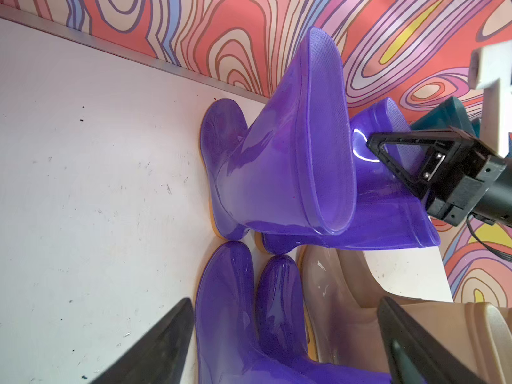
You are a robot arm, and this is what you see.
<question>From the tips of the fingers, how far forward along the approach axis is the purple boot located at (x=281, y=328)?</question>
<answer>Projected onto the approach axis, the distance from the fingertips to the purple boot located at (x=281, y=328) comes to 5.2 inches.</answer>
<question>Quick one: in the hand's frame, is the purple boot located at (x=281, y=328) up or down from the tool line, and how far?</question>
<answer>The up/down move of the end effector in its own frame that lines it up with the purple boot located at (x=281, y=328) is 8.9 inches down.</answer>
